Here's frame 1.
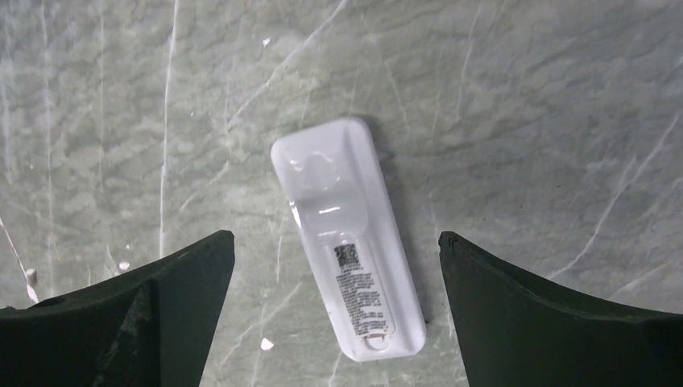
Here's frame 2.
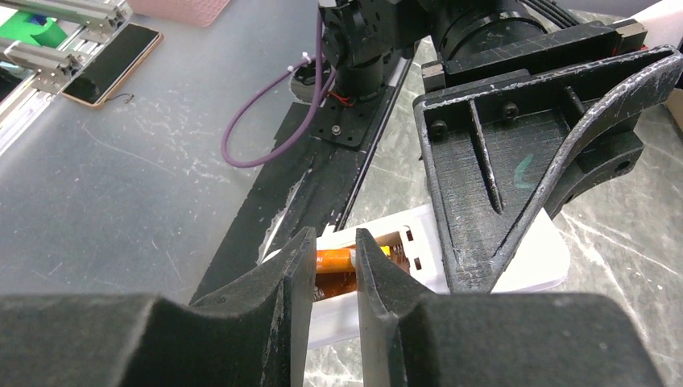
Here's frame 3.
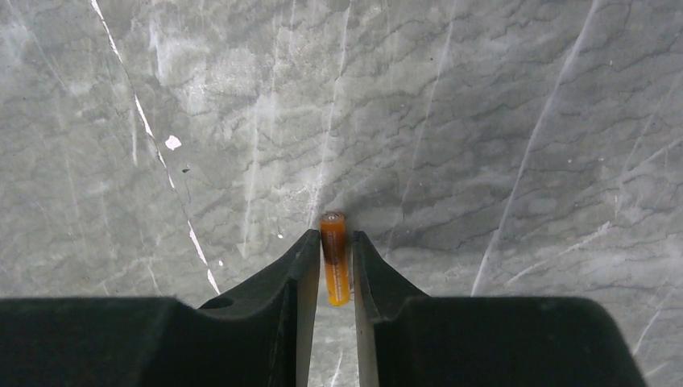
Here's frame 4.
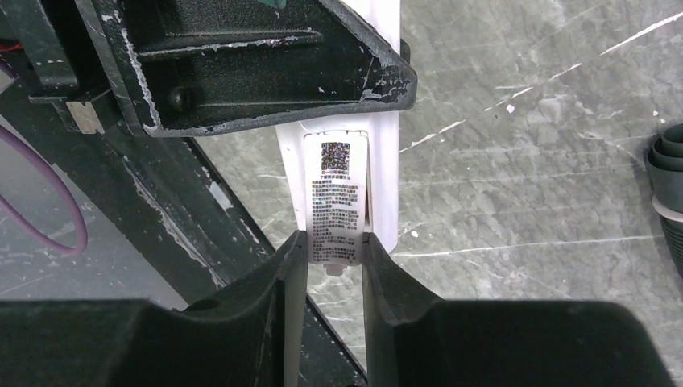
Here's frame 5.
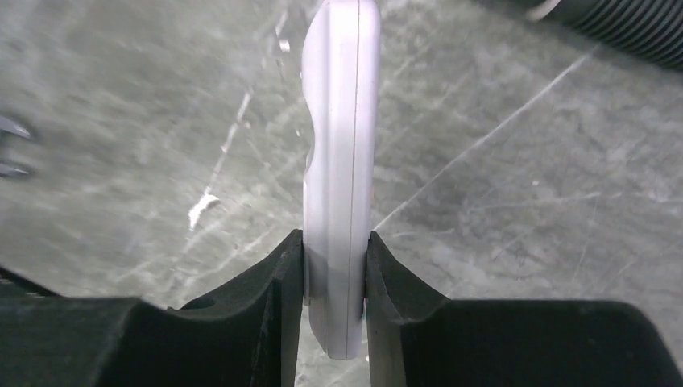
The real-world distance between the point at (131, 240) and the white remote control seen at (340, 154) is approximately 24.4 centimeters.
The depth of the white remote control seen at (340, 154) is 10.2 centimeters.
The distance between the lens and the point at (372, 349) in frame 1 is 18.6 centimeters.
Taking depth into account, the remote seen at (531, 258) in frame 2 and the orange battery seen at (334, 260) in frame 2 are 7.7 centimeters apart.
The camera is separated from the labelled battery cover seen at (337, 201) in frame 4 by 13.9 centimeters.
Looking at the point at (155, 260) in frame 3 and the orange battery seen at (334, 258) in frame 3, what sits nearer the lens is the orange battery seen at (334, 258) in frame 3.
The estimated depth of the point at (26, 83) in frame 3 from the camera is 14.6 centimeters.
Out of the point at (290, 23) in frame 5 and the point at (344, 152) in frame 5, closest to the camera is the point at (344, 152) in frame 5.
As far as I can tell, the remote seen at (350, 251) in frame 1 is 17.3 centimeters from the camera.
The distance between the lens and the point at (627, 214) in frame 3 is 13.2 centimeters.
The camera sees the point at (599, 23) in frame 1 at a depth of 14.4 centimeters.
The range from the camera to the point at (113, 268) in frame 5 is 27.7 centimeters.
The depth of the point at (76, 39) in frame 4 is 8.7 centimeters.
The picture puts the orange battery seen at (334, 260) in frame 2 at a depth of 15.0 centimeters.
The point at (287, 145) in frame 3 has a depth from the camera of 14.0 centimeters.
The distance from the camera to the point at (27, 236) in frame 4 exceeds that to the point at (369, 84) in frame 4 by 24.8 centimeters.
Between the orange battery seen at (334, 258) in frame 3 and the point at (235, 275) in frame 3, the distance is 5.6 centimeters.
